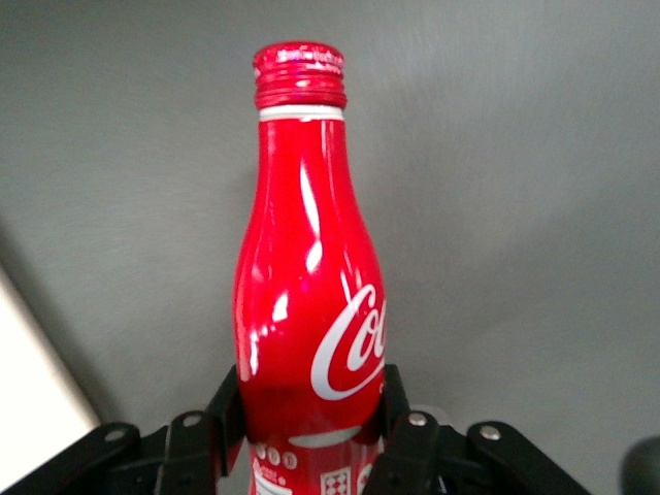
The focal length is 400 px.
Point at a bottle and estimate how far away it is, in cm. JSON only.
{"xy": [307, 303], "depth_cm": 10.8}
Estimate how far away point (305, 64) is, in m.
0.11
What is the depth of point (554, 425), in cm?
23.1
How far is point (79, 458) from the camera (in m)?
0.09
